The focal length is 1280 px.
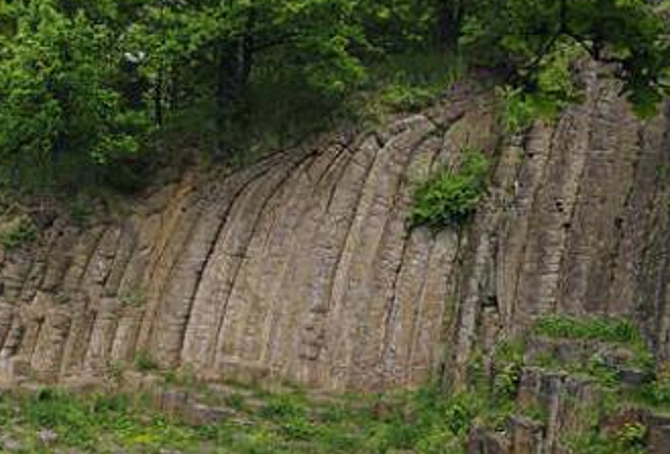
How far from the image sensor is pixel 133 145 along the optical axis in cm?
1811

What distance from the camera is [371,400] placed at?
1535 cm

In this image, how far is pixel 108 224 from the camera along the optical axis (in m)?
18.3

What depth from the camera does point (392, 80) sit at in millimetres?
18528

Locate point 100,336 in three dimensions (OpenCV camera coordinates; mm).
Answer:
(-3019, 1424, 16691)

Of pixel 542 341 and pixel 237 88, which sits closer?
pixel 542 341

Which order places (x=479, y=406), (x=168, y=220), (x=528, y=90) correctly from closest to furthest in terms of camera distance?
(x=528, y=90) < (x=479, y=406) < (x=168, y=220)

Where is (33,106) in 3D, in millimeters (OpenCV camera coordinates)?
(-4199, -1673, 18174)

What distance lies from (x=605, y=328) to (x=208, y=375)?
509 centimetres

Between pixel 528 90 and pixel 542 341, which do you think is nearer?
pixel 528 90

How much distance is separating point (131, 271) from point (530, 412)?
21.2 ft

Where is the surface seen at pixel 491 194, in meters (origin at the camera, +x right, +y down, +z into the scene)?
(2.02, -0.42, 16.41)

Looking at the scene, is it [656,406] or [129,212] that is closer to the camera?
[656,406]

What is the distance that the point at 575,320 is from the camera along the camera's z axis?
1420cm

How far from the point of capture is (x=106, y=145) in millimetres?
18270

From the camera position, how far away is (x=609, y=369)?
42.4ft

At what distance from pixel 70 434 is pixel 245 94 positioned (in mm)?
6170

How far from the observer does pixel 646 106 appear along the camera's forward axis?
129 inches

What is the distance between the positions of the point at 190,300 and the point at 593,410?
6.18m

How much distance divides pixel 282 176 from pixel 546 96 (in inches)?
578

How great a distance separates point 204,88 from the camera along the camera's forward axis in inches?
755

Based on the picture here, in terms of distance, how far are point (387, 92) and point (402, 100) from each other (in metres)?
0.26

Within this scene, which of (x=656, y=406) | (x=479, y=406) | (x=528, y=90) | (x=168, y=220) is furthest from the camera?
(x=168, y=220)
